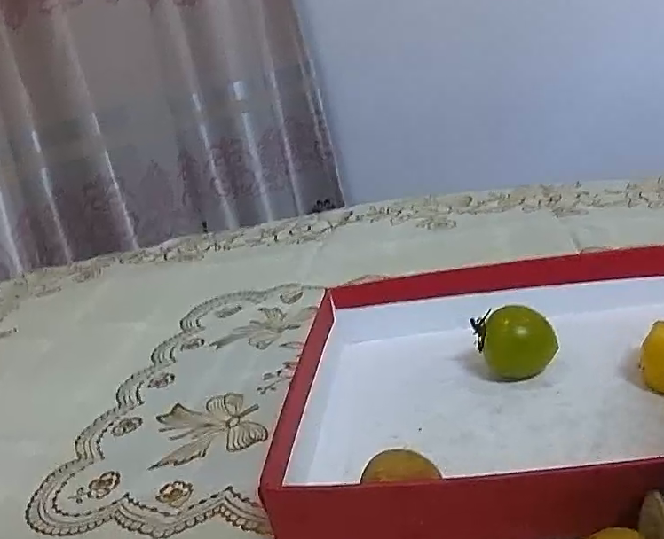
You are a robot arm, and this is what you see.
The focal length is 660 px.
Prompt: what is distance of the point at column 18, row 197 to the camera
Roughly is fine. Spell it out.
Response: ninety-two centimetres

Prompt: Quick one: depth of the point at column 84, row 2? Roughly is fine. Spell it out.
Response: ninety-nine centimetres

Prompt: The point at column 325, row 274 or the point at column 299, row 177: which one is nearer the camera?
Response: the point at column 325, row 274

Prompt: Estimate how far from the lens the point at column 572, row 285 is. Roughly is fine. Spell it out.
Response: thirty-six centimetres

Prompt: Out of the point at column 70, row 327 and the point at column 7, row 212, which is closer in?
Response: the point at column 70, row 327

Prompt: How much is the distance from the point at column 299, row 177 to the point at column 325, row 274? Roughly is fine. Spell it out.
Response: ninety-seven centimetres

